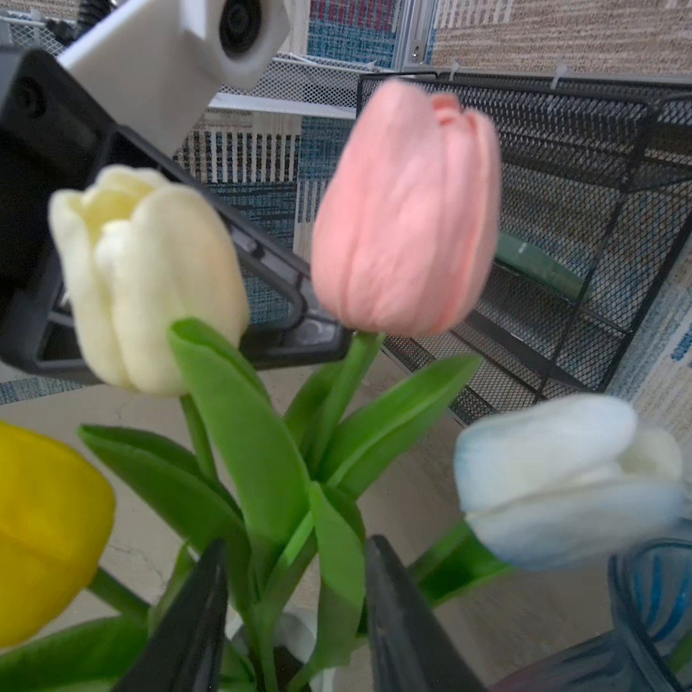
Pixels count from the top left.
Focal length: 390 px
**Which sideways direction is away from the small pink tulip at (410, 207) for the gripper, left or right?
(A) left
(B) right**
(A)

**hand right of the white tulip at (140, 236)?
(A) Yes
(B) No**
(A)

**Would the fingertips stop short of being level with the white tulip at (140, 236) if the gripper moved 0.02 m the way it points?
(A) Yes
(B) No**
(B)

